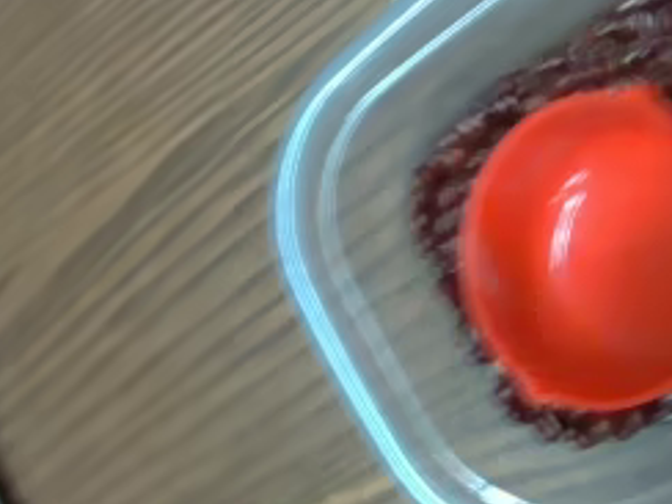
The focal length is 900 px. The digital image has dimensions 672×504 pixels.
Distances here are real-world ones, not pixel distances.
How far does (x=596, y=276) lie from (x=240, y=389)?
13.3 cm

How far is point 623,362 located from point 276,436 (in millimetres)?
132

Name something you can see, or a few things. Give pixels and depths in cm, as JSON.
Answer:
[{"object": "smooth orange-red spoon", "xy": [610, 249], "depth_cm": 18.8}]

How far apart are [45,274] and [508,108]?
0.178 meters

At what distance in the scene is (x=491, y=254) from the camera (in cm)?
20.2

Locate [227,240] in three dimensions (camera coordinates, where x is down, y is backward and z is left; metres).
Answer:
(-0.003, -0.281, 0.033)

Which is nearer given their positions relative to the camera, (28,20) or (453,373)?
(453,373)

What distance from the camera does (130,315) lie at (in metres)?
0.300

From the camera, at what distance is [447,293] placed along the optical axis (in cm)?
21.6

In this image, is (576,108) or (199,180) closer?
(576,108)

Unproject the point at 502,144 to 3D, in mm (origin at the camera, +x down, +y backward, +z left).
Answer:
(-24, -196, -37)

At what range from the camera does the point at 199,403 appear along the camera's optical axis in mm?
291

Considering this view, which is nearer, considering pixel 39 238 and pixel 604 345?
pixel 604 345

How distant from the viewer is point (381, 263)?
20.7 centimetres

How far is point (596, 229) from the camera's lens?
191 mm

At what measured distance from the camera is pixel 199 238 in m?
0.286

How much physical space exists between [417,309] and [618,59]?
0.244 feet

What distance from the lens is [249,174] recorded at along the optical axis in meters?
0.276
